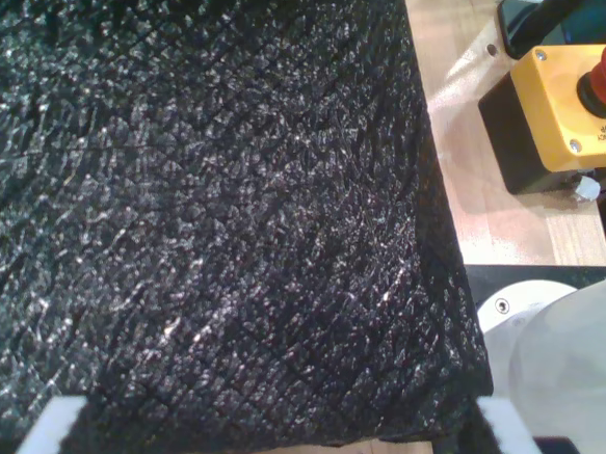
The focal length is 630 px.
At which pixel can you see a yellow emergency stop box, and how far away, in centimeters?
[570, 102], 34.2 centimeters

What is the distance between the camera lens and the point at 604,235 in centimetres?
39.5

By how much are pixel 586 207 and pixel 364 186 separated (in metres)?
0.21

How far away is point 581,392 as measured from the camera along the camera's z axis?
0.889 ft

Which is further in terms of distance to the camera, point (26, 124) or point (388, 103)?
point (388, 103)

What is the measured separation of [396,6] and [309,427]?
20.1 centimetres

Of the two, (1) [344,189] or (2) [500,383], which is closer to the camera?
(1) [344,189]

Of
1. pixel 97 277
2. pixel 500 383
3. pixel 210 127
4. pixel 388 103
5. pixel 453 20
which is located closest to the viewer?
pixel 97 277

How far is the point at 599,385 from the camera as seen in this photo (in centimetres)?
26.0

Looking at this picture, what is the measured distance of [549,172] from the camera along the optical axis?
351 millimetres

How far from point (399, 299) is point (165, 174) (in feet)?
0.31

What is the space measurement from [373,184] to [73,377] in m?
0.13

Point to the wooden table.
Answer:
(481, 194)

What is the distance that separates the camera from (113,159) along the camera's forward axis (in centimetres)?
22.0

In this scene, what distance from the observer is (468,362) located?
9.24 inches

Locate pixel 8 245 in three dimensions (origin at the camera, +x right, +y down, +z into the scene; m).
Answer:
(-0.091, 0.006, 0.197)

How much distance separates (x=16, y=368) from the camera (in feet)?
0.60

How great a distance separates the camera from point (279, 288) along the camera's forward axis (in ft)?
0.71

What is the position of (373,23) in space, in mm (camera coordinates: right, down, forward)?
(32, -92, 292)
